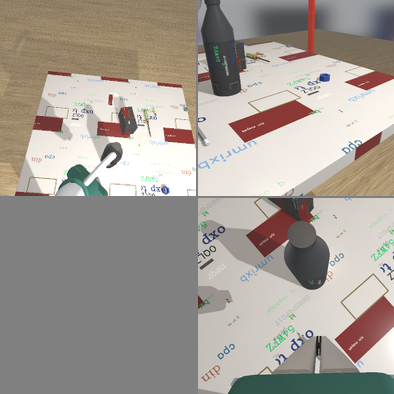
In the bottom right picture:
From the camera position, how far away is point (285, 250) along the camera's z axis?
8.97 inches

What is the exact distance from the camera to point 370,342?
337mm

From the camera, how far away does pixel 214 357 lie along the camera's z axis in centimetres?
39.0

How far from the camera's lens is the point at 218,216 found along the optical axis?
1.375ft

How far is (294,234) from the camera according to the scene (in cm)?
17.1

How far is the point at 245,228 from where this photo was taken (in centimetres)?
40.6

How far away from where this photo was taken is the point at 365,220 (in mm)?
362

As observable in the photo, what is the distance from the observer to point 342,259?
36.3 centimetres

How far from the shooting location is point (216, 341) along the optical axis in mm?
393
